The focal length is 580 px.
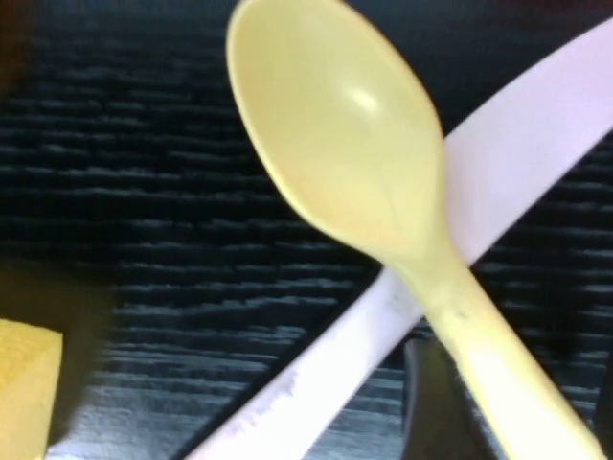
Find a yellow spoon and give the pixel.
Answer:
(335,144)

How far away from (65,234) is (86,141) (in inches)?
0.90

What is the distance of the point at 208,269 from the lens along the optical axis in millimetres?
142

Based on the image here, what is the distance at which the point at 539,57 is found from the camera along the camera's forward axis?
0.442 ft

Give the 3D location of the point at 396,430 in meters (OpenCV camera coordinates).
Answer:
(0.024, 0.049, 0.148)

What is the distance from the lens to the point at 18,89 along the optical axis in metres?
0.135

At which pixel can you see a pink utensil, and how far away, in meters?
[517,163], 0.137 meters

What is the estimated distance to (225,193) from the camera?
0.456 feet

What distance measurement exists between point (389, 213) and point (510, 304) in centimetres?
4.2

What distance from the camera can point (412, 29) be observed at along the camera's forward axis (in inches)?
5.27

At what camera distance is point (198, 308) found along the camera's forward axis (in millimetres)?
143

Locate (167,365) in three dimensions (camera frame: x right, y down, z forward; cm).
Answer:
(-3.4, 3.2, 14.5)

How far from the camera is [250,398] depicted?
146 mm

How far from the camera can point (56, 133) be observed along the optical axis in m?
0.137

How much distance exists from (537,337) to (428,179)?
0.168 feet

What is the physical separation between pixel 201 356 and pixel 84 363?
0.095 ft
